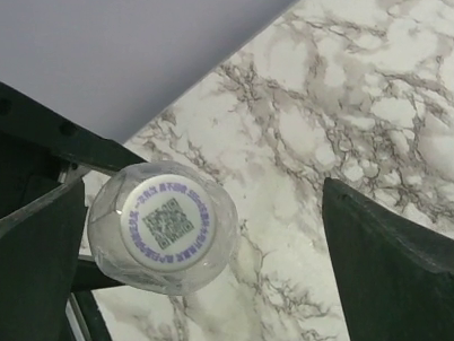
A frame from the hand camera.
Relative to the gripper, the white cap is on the left.
